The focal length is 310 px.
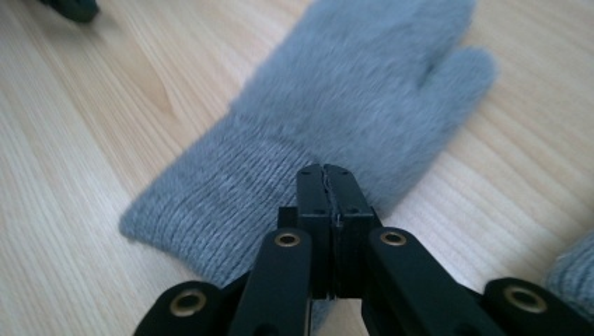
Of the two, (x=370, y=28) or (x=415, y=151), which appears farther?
(x=370, y=28)

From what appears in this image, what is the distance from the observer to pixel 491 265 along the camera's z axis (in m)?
0.131

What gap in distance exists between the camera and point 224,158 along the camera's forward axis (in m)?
0.134

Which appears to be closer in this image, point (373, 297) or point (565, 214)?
point (373, 297)

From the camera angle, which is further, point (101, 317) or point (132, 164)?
point (132, 164)

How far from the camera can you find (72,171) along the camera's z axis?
0.481ft

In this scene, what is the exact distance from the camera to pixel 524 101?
168mm

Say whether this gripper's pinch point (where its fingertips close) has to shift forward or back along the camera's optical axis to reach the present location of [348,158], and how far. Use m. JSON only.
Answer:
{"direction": "forward", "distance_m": 0.028}

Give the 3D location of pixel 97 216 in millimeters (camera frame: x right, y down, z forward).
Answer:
(-90, 22, 138)

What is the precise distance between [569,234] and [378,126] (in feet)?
0.322

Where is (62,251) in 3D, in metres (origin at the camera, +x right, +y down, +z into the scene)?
(-0.101, 0.036, 0.131)

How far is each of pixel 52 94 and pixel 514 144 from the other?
24.9 centimetres

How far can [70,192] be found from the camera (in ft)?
0.466

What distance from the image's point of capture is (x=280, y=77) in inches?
6.55

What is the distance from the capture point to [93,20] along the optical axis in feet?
0.576

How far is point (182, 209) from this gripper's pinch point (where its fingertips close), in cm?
5.2

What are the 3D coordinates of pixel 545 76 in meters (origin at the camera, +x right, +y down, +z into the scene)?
(0.146, -0.054, 0.176)

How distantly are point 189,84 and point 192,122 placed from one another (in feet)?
0.084

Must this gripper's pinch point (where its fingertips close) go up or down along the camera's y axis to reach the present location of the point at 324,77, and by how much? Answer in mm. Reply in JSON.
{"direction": "up", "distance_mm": 58}

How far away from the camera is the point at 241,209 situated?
117mm

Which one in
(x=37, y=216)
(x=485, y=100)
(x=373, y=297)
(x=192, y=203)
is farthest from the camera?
(x=485, y=100)

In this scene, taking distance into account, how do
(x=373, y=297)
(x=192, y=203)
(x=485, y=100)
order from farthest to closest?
(x=485, y=100) > (x=192, y=203) > (x=373, y=297)

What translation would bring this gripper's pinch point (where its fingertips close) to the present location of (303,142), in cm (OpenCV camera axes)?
(-0.5, -2.1, 3.4)

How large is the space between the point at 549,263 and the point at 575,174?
5.1 centimetres

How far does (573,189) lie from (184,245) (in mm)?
179

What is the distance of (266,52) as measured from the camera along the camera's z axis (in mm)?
180

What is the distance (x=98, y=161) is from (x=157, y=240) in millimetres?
67
